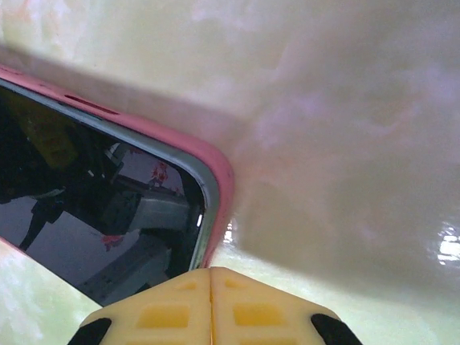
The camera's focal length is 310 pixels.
> Of two statements, 'the phone at 83,200 is left of the centre' and 'the phone at 83,200 is right of the centre', which is true, the first or the second?
the first
> If a tool sits on the right side of the phone at 83,200 in the camera's view and pushes it sideways, will the phone at 83,200 move away from the gripper?
yes
